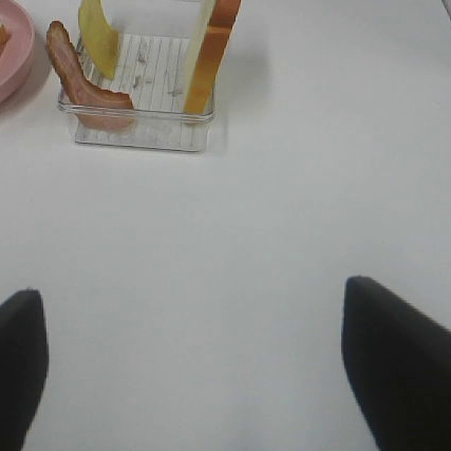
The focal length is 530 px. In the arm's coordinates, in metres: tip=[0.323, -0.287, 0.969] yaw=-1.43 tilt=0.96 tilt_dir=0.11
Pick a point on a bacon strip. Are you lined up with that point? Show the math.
Bacon strip: at (82, 93)
Going straight down, the gripper lands: below the picture
Error right in the picture ≈ -0.074 m
Error up in the picture ≈ 0.282 m
Picture right, in the arm's axes = (cos(yaw), sin(yaw)) = (cos(-1.43), sin(-1.43)) = (0.140, -0.990)
Picture up, in the arm's axes = (-sin(yaw), cos(yaw)) = (0.990, 0.140)
Move = error right × picture right + error up × picture up = -0.074 × (0.140, -0.990) + 0.282 × (0.990, 0.140) = (0.269, 0.113) m
Goal = tip + move = (0.323, -0.287) + (0.269, 0.113) = (0.592, -0.174) m
Distance to move = √(0.269² + 0.113²) = 0.292 m
Lined up (within 0.02 m)? 0.292 ≥ 0.02, so no
